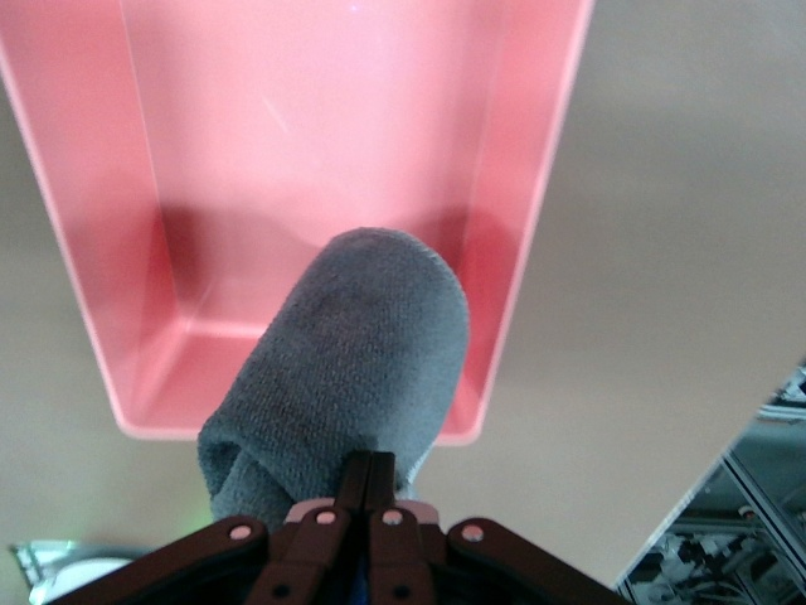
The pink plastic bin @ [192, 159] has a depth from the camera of 13 inches.
